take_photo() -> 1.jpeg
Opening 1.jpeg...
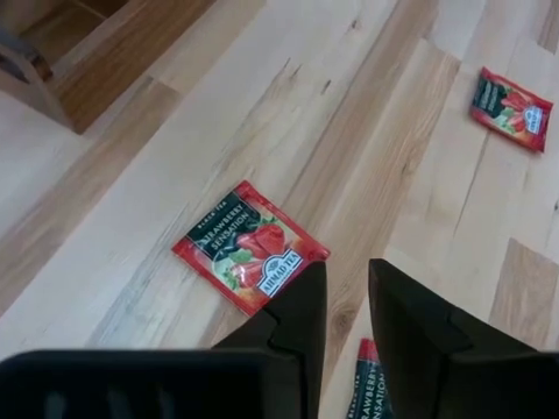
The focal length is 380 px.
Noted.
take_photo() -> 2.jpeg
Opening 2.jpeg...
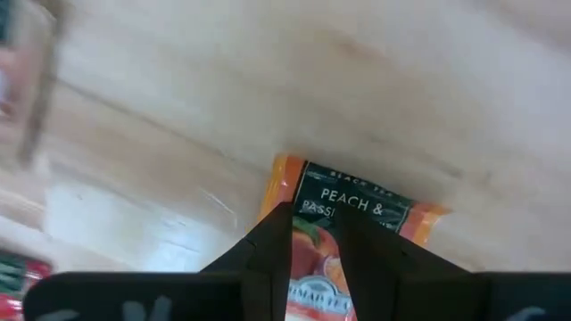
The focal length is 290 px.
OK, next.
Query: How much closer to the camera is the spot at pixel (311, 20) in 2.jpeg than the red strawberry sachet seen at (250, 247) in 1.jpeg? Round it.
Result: 0.16 meters.
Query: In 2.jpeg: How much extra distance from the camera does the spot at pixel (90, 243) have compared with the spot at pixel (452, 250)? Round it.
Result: ~0.02 meters.
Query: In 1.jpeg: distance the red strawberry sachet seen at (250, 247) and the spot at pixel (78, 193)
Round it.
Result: ~0.11 meters.
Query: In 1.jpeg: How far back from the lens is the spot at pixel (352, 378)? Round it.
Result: ~0.22 meters.
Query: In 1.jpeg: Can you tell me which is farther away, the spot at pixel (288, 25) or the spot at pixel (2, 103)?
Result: The spot at pixel (288, 25).
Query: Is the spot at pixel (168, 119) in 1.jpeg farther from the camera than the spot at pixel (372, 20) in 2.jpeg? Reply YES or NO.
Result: YES.
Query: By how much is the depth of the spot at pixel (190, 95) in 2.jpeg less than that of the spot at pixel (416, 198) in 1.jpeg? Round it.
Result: 0.18 meters.
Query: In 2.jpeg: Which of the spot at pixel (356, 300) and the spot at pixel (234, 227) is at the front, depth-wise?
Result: The spot at pixel (356, 300).
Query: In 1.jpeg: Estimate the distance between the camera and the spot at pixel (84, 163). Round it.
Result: ~0.25 meters.
